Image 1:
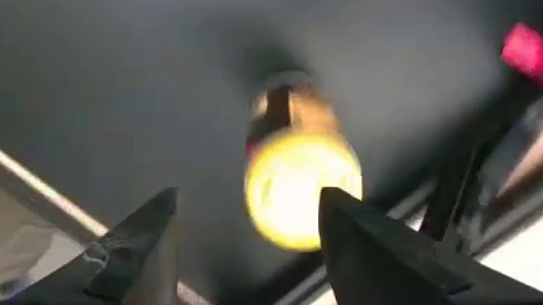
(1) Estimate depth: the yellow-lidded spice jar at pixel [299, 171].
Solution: I'd estimate 18.4cm.
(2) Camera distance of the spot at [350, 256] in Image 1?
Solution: The camera is 9.1cm from the spot at [350, 256] in Image 1.
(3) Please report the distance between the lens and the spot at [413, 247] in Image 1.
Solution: The spot at [413, 247] in Image 1 sits about 7.8cm away.
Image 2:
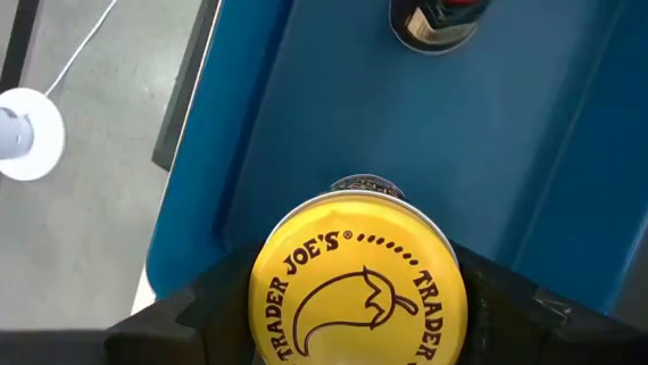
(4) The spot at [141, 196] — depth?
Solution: It's roughly 112.7cm from the lens.
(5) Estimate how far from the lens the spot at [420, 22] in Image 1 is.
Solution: 26.7cm, roughly.
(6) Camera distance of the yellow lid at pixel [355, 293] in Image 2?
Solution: Somewhere near 7.6cm.
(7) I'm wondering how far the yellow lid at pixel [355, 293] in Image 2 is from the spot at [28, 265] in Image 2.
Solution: Straight line: 151.9cm.
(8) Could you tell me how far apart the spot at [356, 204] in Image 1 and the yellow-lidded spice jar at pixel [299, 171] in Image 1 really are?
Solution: They're about 8.6cm apart.
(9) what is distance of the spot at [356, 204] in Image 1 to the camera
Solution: 9.8cm from the camera.
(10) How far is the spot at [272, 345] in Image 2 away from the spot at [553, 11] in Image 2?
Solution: Around 21.6cm, point to point.
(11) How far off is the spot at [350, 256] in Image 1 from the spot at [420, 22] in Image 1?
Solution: Close to 21.3cm.
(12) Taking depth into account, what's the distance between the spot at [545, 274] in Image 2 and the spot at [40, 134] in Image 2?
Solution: Just about 140.2cm.
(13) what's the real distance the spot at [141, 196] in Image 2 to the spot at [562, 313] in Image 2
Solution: The distance is about 122.5cm.
